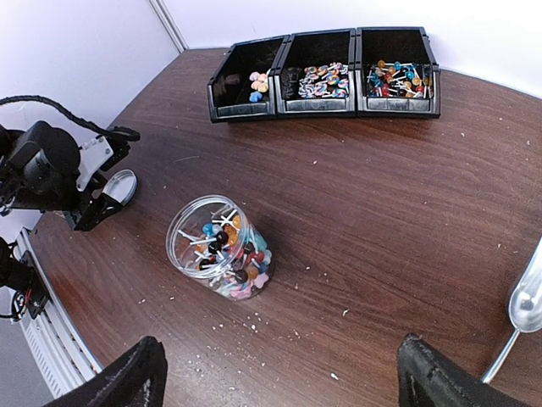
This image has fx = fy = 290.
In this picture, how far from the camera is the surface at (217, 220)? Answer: 31.5 cm.
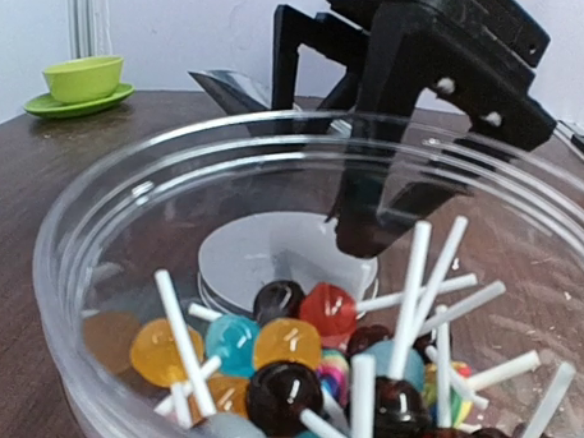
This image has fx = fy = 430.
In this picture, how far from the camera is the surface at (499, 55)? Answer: 10.0 cm.
